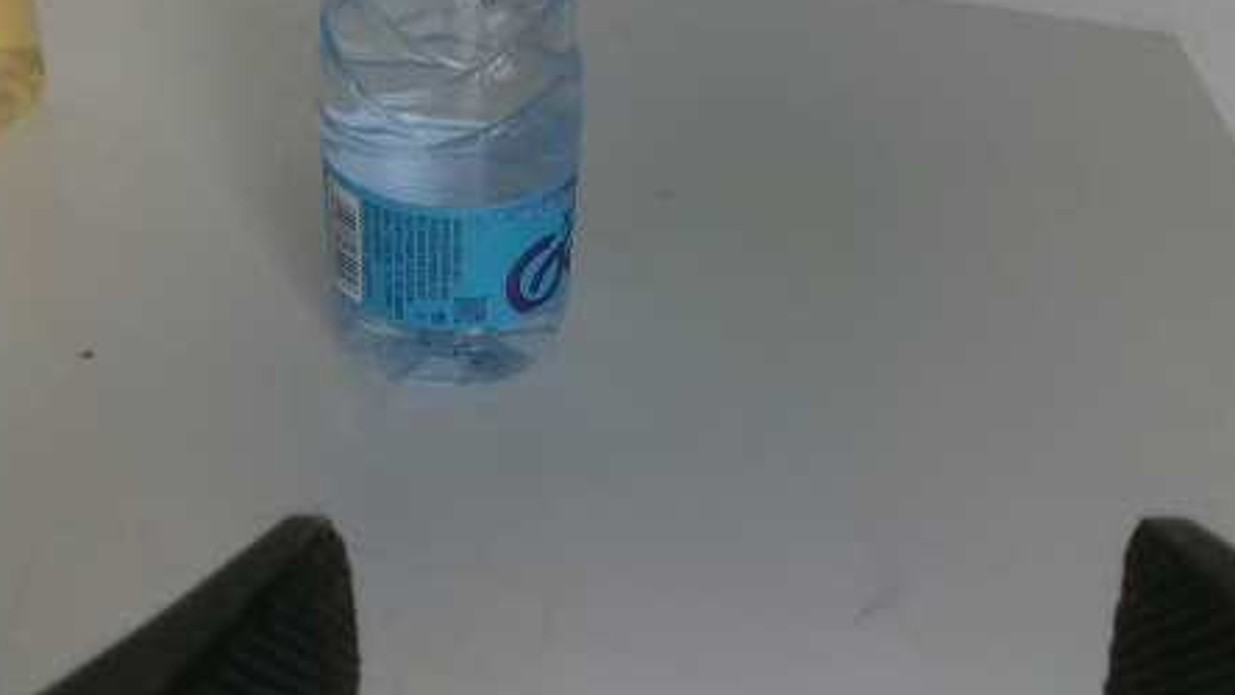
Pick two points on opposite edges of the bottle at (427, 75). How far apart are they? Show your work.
Actual span: about 6.3 cm
Opposite edges: (321, 75), (579, 75)
Span in the image = 579 - 321 = 258 px
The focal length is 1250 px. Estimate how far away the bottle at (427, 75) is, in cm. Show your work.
Depth = focal length * actual span / span in the image = 1250 * 6.3 / 258 = 30.5 cm
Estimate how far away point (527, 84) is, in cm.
30.2
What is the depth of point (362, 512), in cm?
30.3
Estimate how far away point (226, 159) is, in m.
0.429
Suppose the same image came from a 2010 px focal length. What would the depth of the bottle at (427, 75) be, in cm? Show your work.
Depth = focal length * actual span / span in the image = 2010 * 6.3 / 258 = 49.1 cm
